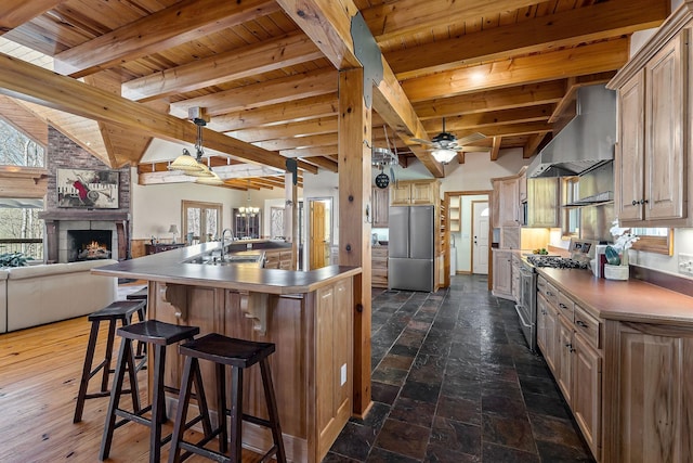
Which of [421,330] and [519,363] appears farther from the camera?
[421,330]

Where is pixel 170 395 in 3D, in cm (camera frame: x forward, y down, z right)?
(213, 111, -120)

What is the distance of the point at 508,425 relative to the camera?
204cm

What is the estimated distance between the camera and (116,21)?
2400 millimetres

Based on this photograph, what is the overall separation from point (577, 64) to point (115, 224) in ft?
29.7

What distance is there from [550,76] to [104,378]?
14.5ft

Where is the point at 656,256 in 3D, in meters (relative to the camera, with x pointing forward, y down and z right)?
(2.17, 0.17, 2.15)

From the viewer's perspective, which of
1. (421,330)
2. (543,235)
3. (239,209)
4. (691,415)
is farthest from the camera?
(239,209)

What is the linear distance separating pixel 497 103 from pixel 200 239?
9.37 metres

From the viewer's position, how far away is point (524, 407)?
7.36 feet

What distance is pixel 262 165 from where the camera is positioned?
5527 millimetres

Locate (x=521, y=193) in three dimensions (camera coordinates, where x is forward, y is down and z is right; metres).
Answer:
(5.10, -0.62, 2.85)

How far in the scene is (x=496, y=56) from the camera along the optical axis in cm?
245

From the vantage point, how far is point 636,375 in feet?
4.87

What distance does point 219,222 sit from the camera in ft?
35.8

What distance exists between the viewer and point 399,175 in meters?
6.86

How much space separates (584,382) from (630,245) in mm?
1193

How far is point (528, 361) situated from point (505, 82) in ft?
8.71

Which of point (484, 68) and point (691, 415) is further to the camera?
point (484, 68)

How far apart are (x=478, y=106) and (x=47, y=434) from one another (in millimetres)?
4686

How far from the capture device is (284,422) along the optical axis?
176 centimetres

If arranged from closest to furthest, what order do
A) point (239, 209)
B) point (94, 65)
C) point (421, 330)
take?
1. point (94, 65)
2. point (421, 330)
3. point (239, 209)

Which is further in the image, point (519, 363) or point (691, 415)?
point (519, 363)
